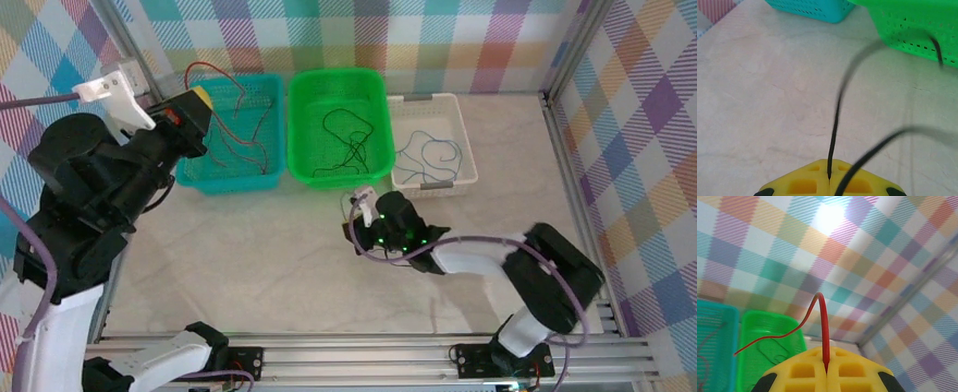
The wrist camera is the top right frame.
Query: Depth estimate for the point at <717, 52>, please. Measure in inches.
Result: 15.2 in
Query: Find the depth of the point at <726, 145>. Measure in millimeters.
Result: 243 mm
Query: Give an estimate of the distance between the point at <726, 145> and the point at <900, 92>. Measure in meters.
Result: 0.237 m
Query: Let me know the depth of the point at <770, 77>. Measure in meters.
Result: 0.284 m
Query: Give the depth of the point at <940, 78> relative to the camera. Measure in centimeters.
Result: 18.8 cm
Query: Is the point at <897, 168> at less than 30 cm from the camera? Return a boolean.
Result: true
